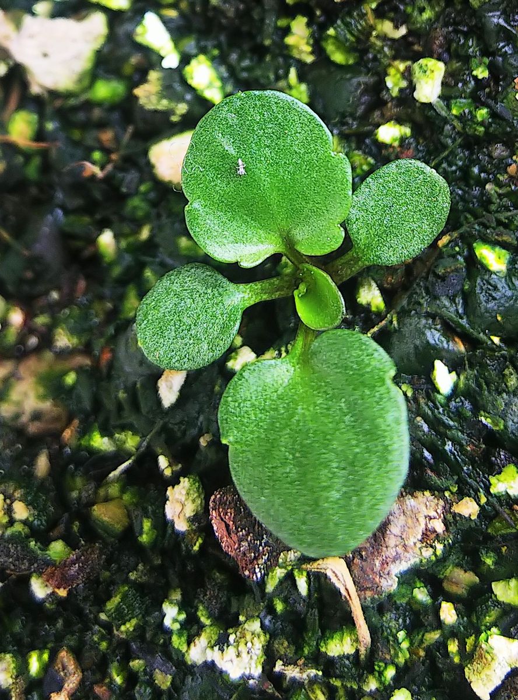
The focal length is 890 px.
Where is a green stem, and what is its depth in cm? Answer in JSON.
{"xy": [270, 288], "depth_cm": 4.8}
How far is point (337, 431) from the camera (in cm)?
4.1
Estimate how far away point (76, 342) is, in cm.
5.3
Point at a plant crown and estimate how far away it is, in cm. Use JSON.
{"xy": [325, 377], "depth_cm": 4.2}
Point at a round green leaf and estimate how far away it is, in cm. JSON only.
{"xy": [319, 441], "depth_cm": 4.1}
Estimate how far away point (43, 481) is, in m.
0.050
